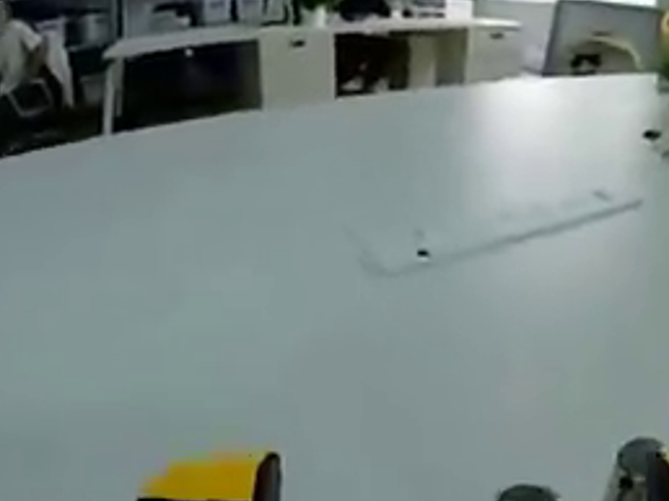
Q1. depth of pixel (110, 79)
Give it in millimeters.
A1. Seen from the camera, pixel (110, 79) lies at a depth of 2688 mm.

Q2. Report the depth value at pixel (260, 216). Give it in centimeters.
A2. In camera coordinates, pixel (260, 216) has a depth of 51.2 cm.

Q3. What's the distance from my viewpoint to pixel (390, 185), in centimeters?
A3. In camera coordinates, pixel (390, 185) has a depth of 56.3 cm.

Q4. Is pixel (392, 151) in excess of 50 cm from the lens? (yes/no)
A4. yes

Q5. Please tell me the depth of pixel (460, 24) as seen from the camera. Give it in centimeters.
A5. The range from the camera to pixel (460, 24) is 302.3 cm.

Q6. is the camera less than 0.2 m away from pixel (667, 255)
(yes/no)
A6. no

